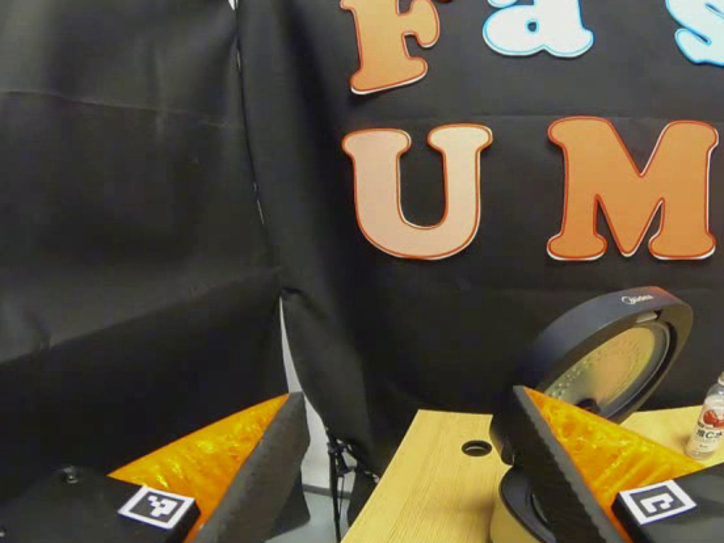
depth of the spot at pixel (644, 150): 0.64 m.
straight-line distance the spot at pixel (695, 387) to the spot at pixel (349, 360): 0.88 m.
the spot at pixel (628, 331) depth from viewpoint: 0.35 m.
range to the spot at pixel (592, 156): 0.68 m.
